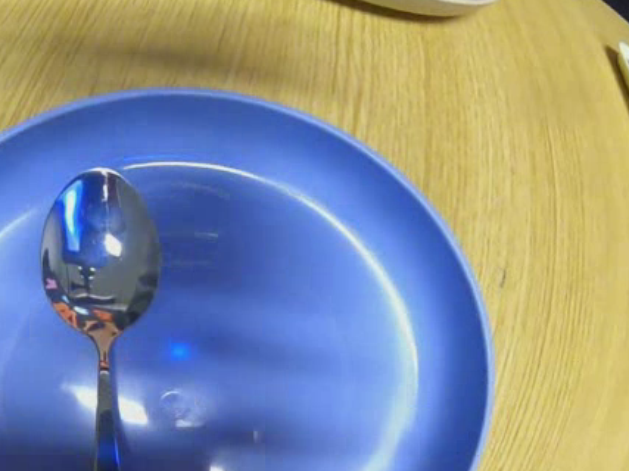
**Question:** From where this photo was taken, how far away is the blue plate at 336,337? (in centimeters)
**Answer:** 17 cm

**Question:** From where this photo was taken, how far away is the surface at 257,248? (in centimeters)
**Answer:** 17 cm

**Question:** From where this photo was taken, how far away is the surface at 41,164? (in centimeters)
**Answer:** 14 cm

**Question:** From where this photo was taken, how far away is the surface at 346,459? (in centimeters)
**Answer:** 16 cm

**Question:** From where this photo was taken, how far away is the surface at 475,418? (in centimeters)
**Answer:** 16 cm

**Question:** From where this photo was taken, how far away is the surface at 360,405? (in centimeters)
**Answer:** 17 cm

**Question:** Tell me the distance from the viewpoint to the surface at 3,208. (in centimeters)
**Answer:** 14 cm

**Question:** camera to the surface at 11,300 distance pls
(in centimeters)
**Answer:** 13 cm

